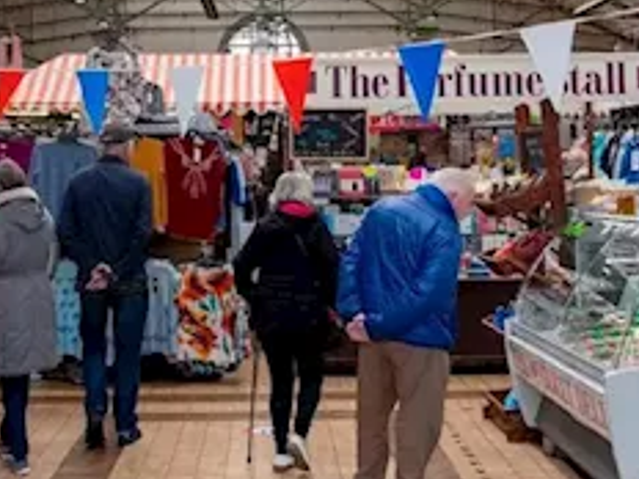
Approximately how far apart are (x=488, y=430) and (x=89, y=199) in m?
2.83

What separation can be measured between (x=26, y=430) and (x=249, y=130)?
30.1 ft

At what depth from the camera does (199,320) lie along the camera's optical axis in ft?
26.6

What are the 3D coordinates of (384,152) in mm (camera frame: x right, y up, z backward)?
(1087, 1481, -18021)

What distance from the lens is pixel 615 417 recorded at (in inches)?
173

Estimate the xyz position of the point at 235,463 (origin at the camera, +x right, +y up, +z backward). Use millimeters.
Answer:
(-464, -1219, -5915)

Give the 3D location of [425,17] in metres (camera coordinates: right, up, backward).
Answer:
(2.64, 5.54, -26.34)

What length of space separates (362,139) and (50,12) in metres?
18.1

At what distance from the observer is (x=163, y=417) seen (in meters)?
7.05

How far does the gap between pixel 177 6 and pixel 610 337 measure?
2469 centimetres

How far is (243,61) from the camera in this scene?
10.1m

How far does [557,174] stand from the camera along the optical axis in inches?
279

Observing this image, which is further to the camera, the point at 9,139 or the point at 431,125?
the point at 431,125

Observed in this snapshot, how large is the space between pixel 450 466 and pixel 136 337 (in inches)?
74.1

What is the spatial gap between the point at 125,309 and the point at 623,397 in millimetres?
2867

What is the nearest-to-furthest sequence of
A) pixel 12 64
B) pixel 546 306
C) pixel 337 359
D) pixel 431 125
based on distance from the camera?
1. pixel 546 306
2. pixel 337 359
3. pixel 12 64
4. pixel 431 125

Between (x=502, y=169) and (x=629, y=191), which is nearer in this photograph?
(x=629, y=191)

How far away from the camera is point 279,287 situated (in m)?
5.56

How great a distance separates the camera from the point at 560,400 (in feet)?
17.4

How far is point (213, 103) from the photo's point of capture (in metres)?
9.76

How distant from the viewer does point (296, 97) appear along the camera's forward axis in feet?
26.3

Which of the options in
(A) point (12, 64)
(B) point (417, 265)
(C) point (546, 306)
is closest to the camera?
(B) point (417, 265)
